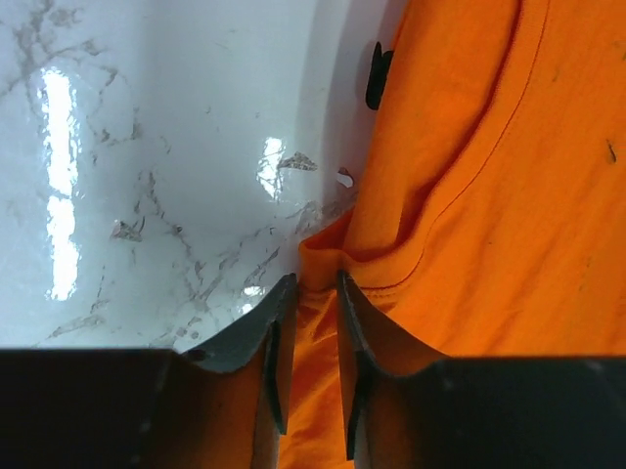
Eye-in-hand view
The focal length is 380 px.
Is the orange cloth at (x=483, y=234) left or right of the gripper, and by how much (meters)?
Right by 0.082 meters.

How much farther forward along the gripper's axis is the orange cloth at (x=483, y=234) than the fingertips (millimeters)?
38 millimeters.

